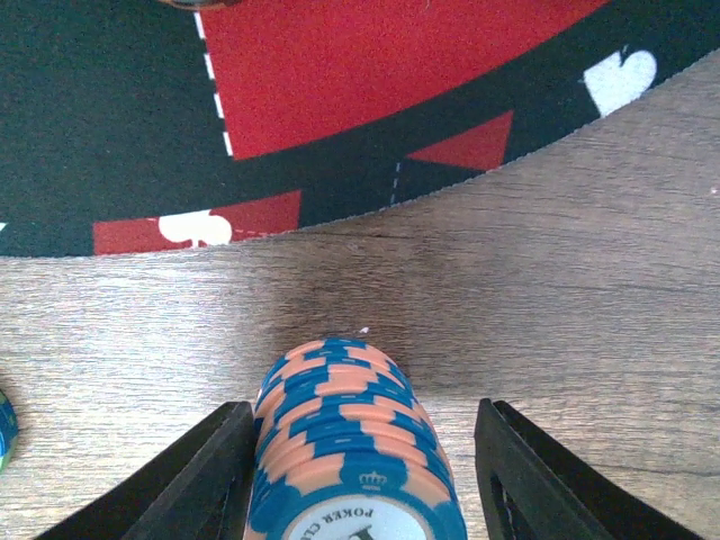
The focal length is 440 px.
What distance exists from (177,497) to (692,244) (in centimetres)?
12.3

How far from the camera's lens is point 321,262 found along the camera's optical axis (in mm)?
104

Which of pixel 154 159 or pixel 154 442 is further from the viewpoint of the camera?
pixel 154 442

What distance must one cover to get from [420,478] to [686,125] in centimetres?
9.6

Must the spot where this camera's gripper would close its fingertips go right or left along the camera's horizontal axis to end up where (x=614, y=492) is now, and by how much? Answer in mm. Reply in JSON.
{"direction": "right", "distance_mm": 32}

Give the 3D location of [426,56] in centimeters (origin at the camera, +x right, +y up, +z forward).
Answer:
(1.4, 4.3, 8.9)

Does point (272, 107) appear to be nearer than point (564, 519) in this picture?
No

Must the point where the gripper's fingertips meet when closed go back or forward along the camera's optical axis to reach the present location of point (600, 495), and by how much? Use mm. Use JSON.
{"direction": "back", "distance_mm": 40}

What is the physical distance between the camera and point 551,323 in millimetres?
111

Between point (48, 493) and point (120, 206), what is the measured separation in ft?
0.280

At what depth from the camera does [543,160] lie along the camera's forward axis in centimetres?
9.9

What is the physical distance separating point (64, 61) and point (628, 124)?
11.9 cm

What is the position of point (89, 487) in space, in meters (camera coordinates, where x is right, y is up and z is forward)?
(-0.074, -0.060, 0.119)

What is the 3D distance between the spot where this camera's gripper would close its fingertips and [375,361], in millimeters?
15

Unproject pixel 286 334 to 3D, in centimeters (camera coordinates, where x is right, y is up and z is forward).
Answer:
(-1.8, -1.6, 10.9)

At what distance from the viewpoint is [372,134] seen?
0.093 metres

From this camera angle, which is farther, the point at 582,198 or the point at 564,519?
the point at 582,198

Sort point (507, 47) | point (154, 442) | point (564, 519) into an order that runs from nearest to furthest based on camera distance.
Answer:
point (564, 519)
point (507, 47)
point (154, 442)

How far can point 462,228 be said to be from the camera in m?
0.103

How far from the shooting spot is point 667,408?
121 millimetres

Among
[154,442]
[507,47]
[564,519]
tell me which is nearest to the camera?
[564,519]

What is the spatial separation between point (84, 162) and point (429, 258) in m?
0.078

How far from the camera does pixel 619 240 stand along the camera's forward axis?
10.6 cm

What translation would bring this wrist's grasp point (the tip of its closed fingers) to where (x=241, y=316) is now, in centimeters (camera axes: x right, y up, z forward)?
(-3.0, 2.3, 1.1)

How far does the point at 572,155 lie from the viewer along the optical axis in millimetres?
99

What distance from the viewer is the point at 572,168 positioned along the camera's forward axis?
3.93 inches

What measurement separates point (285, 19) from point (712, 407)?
148mm
